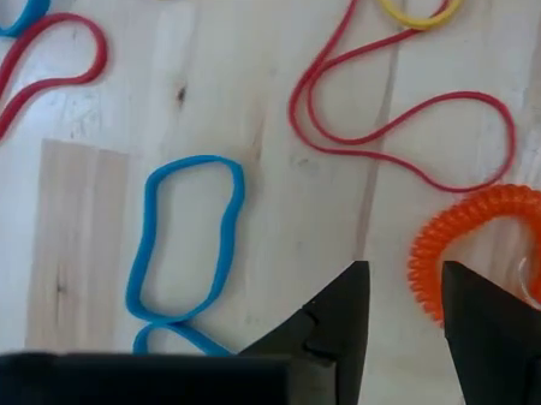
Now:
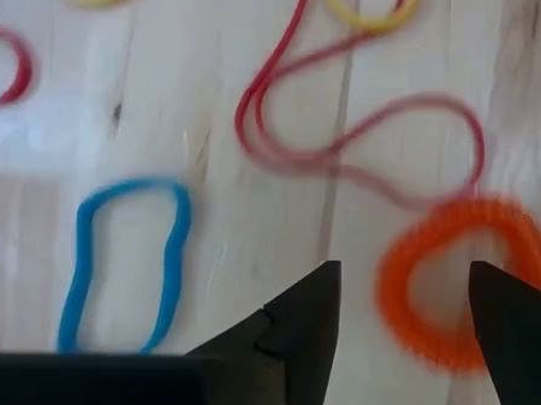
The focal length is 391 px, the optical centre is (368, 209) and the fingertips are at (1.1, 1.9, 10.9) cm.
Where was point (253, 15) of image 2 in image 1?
[308, 10]
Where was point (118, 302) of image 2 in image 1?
[178, 266]
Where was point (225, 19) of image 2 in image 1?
[282, 14]
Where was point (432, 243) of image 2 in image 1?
[462, 229]
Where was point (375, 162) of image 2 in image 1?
[414, 151]
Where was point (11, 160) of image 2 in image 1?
[87, 134]
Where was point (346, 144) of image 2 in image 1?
[389, 132]
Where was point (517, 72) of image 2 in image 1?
out of view
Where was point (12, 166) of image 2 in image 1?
[88, 140]
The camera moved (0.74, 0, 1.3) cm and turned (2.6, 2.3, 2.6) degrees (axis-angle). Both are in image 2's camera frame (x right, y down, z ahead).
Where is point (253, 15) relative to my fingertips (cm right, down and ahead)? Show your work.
Same point in image 1: (308, 10)
Lens distortion: small
Corrected for the turn = (308, 10) rotated by (-2.6, -2.3, -2.6) degrees = (285, 34)
Parallax in x = 285 - 253 = 32 px
Pixels from centre = 285 - 368 = -83 px
Depth = (focal length * move right - pixels from centre * move ahead) / parallax = (391 * 0.74 - (-83) * 1.3) / 32 = (289.34 - (-107.9)) / 32 = 397.24 / 32 = 12.4 cm
Right of the camera = (x - centre x) * depth / focal length = (253 - 368) * 12.4 / 391 = -3.6 cm
Down from the camera = (y - centre y) * depth / focal length = (15 - 209) * 12.4 / 391 = -6.2 cm
From the fingertips = (right, down, depth) - fingertips = (-3.6, -6.2, 12.4) - (1.1, 1.9, 10.9) = (-4.7, -8.1, 1.5) cm
If I closed now, would that point be between the fingertips? no
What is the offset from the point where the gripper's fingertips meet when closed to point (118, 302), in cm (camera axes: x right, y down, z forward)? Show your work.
Same point in image 1: (178, 266)
Lens distortion: small
Corrected for the turn = (178, 266) rotated by (-2.6, -2.3, -2.6) degrees = (160, 295)
Parallax in x = 160 - 118 = 42 px
Pixels from centre = 160 - 368 = -208 px
Depth = (focal length * move right - pixels from centre * move ahead) / parallax = (391 * 0.74 - (-208) * 1.3) / 42 = (289.34 - (-270.4)) / 42 = 559.74 / 42 = 13.3 cm
Right of the camera = (x - centre x) * depth / focal length = (118 - 368) * 13.3 / 391 = -8.5 cm
Down from the camera = (y - centre y) * depth / focal length = (302 - 209) * 13.3 / 391 = 3.2 cm
From the fingertips = (right, down, depth) - fingertips = (-8.5, 3.2, 13.3) - (1.1, 1.9, 10.9) = (-9.6, 1.3, 2.4) cm
If I closed now, would that point be between the fingertips? no
